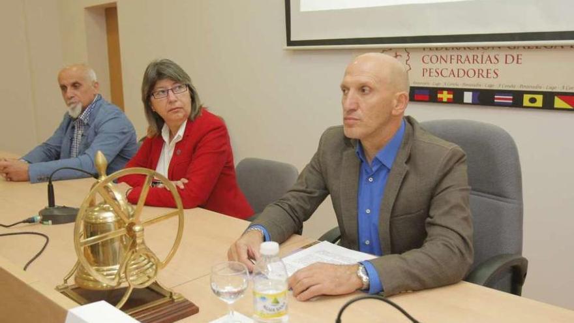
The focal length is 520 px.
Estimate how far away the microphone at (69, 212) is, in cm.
202.0
